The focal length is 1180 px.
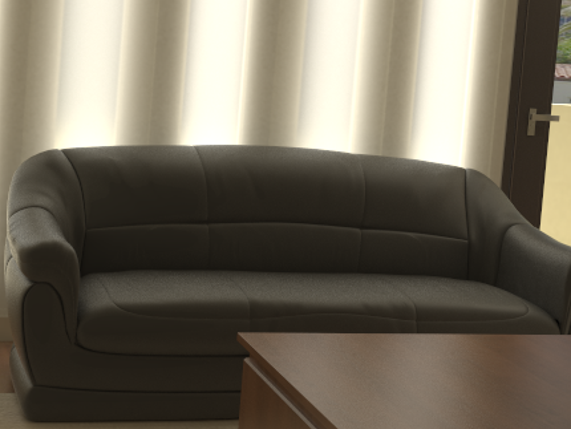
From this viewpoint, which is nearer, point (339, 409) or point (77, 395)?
point (339, 409)

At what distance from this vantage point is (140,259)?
15.5ft

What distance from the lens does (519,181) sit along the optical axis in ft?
19.0

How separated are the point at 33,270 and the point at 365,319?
4.08 feet

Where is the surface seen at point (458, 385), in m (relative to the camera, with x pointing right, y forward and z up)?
(0.48, 3.39, -0.47)

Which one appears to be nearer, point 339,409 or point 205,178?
point 339,409

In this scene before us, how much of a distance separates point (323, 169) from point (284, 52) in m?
0.60

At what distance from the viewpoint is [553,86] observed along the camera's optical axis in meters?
5.79

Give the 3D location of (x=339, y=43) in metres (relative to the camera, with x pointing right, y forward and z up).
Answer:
(0.24, 5.33, 0.78)

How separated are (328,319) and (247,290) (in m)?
0.31

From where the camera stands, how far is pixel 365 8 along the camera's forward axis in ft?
17.5

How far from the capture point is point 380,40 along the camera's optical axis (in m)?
5.39

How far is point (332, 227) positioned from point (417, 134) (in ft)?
2.61

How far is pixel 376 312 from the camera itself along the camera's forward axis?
4461mm

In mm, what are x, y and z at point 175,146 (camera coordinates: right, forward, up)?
(-459, 4924, 283)

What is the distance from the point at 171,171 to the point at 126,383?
97 centimetres

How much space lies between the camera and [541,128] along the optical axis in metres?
5.79

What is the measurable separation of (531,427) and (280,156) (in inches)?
85.2

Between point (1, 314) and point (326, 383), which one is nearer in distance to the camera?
point (326, 383)

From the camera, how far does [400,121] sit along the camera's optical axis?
5.50 m

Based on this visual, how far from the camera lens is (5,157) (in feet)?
16.2

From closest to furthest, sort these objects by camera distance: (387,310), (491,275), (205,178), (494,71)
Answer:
1. (387,310)
2. (205,178)
3. (491,275)
4. (494,71)

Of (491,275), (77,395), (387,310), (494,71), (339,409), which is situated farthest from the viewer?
(494,71)
